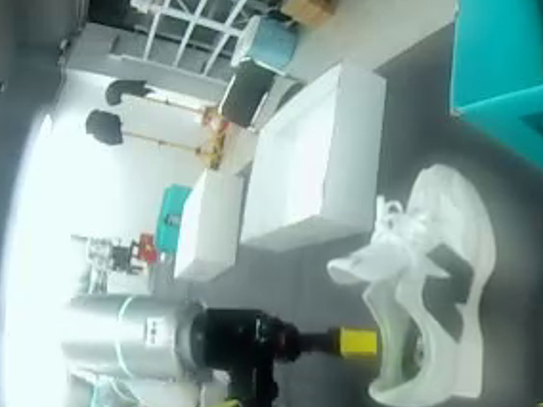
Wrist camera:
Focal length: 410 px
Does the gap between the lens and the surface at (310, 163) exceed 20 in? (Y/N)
Y

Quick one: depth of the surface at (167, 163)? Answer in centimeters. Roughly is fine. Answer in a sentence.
Seen from the camera, the surface at (167, 163) lies at a depth of 474 cm.

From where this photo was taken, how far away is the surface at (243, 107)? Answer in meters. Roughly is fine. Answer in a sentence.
Measured from the camera, the surface at (243, 107) is 1.91 m away.

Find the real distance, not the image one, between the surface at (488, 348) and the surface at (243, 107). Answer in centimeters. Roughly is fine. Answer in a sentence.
The surface at (488, 348) and the surface at (243, 107) are 170 cm apart.

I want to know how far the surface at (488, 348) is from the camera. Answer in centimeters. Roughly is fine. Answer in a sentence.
Relative to the camera, the surface at (488, 348) sits at a depth of 37 cm.

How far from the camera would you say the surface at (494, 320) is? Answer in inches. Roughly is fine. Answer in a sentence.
From where the picture was taken, the surface at (494, 320) is about 15 in away.

